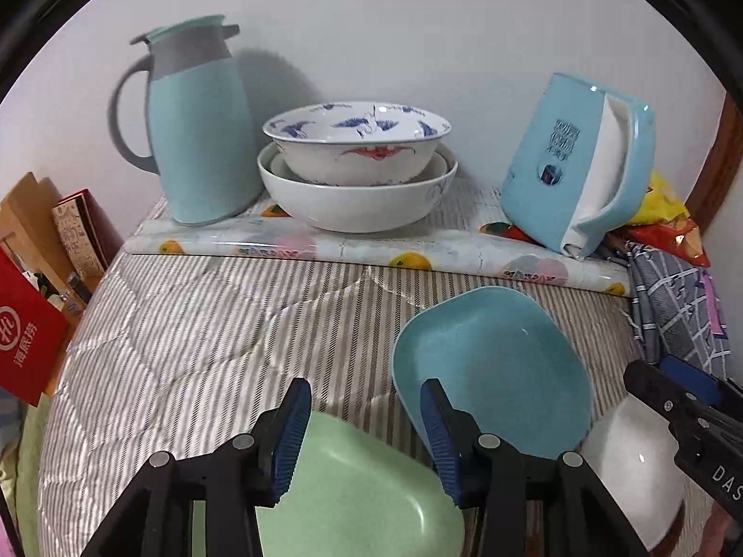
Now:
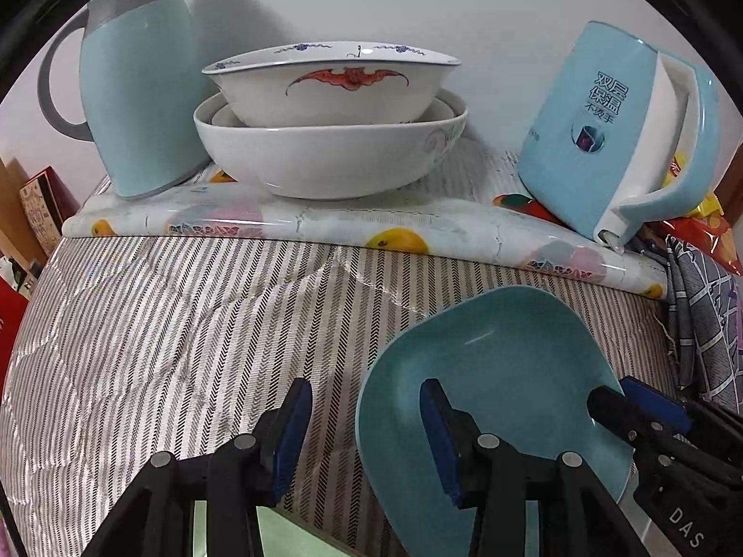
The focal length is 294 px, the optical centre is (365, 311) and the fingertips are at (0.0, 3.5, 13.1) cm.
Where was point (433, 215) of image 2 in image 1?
[434, 242]
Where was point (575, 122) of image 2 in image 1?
[540, 162]
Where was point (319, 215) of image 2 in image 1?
[355, 244]
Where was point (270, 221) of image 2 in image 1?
[321, 248]
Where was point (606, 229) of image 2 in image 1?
[569, 243]
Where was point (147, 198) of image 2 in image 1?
[209, 225]
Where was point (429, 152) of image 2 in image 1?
[429, 200]
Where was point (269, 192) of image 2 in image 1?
[313, 226]
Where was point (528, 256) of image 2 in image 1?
[502, 268]
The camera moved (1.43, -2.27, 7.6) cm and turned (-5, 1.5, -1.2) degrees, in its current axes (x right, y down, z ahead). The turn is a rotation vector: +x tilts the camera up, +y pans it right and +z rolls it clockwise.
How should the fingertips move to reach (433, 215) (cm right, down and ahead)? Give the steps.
Same point in image 1: (434, 242)
Lens distortion: small
With the camera's turn undone = (434, 242) rotated by (5, -1.5, 1.2) degrees = (429, 216)
Shift in x = 429 - 433 = -4 px, too small to triangulate
Depth ~ 17.1 cm
Right of the camera ~ 4.2 cm
Down from the camera ~ -5.9 cm
Offset = (right, down, depth) - fingertips = (4.2, -5.9, 17.1) - (0.0, 3.5, 13.1) = (4.2, -9.4, 4.0) cm
If I closed now, would that point be between the fingertips? no
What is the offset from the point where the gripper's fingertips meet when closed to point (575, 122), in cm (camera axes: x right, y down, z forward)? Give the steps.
Same point in image 1: (540, 162)
Lens distortion: too large to triangulate
Depth ~ 14.7 cm
Right of the camera ~ 16.4 cm
Down from the camera ~ -14.8 cm
Offset = (right, down, depth) - fingertips = (16.4, -14.8, 14.7) - (0.0, 3.5, 13.1) = (16.4, -18.3, 1.6) cm
If I closed now, would that point be between the fingertips? no
